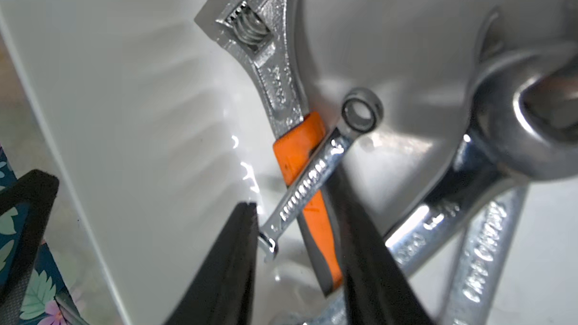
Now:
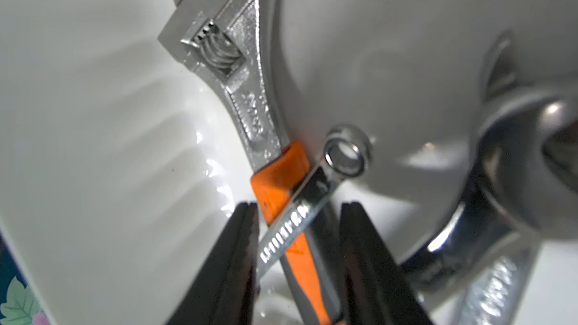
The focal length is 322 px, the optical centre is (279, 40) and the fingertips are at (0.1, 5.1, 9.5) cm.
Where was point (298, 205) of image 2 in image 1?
[315, 164]
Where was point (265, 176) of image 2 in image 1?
[286, 141]
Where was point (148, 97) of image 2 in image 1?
[180, 75]
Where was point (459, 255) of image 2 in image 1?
[457, 200]
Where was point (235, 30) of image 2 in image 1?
[265, 10]
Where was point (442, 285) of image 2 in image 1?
[443, 227]
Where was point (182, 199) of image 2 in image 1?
[208, 167]
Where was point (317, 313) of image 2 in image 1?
[330, 268]
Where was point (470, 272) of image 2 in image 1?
[468, 213]
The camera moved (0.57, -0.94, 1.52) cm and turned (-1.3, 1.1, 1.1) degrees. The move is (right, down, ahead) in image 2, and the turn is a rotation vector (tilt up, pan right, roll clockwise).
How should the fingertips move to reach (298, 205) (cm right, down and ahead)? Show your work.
Match in image 1: (315, 164)
Lens distortion: small
Corrected for the turn = (315, 164) rotated by (1.3, -1.1, -1.1) degrees = (311, 155)
Shift in y = 155 - 205 = -50 px
Pixels from centre = 155 - 40 = 115 px
Depth = (focal length × move down - pixels from centre × move ahead) / shift = (322 × (-0.94) - 115 × 1.52) / (-50) = (-302.68 - 174.8) / (-50) = -477.48 / (-50) = 9.5 cm
Right of the camera ≈ 0.6 cm
Down from the camera ≈ 4.6 cm
From the fingertips = (right, down, depth) - fingertips = (0.6, 4.6, 9.5) - (0.1, 5.1, 9.5) = (0.5, -0.5, 0.0) cm
Between the fingers? yes
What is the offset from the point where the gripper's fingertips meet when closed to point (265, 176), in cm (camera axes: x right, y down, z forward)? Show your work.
Match in image 1: (286, 141)
Lens distortion: small
Corrected for the turn = (286, 141) rotated by (1.3, -1.1, -1.1) degrees = (282, 133)
Shift in y = 133 - 176 = -43 px
Pixels from centre = 133 - 40 = 93 px
Depth = (focal length × move down - pixels from centre × move ahead) / shift = (322 × (-0.94) - 93 × 1.52) / (-43) = (-302.68 - 141.36) / (-43) = -444.04 / (-43) = 10.3 cm
Right of the camera ≈ -0.4 cm
Down from the camera ≈ 4.0 cm
From the fingertips = (right, down, depth) - fingertips = (-0.4, 4.0, 10.3) - (0.1, 5.1, 9.5) = (-0.5, -1.1, 0.8) cm
Between the fingers? maybe
